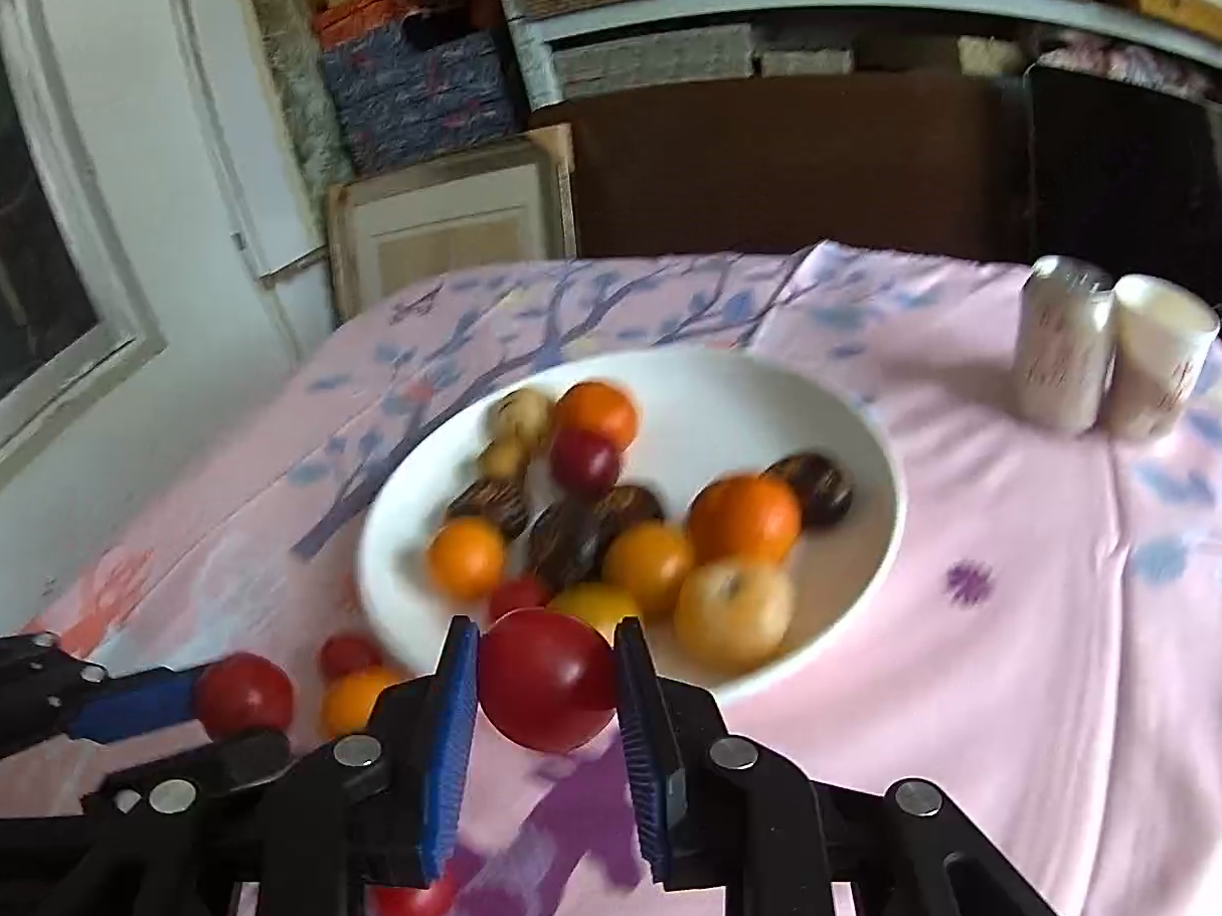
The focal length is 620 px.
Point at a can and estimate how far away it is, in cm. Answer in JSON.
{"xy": [1066, 304], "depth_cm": 23.1}
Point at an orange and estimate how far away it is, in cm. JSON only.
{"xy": [596, 408], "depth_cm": 32.0}
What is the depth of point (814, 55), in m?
0.817
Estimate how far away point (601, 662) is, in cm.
11.9
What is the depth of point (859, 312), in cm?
40.9
